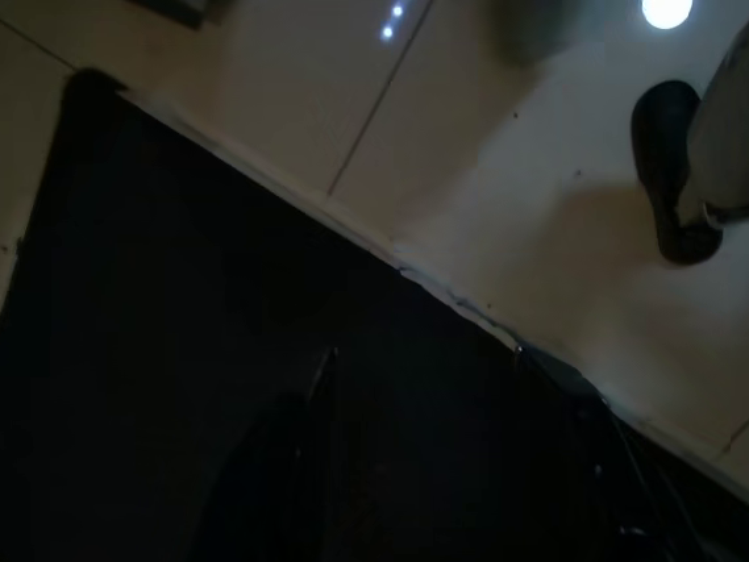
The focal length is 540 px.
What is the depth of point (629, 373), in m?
0.618
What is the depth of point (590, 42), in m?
0.545
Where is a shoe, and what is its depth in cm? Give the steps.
Location: (670, 173)
Endpoints: (658, 83), (689, 265)
Apparent size = √((689 − 658)² + (265 − 83)²) = 185 px
True size ≈ 19.1 cm
Distance = focal length × true size ÷ apparent size = 540 × 19.1 ÷ 185 = 55.8 cm
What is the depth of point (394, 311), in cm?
65.4
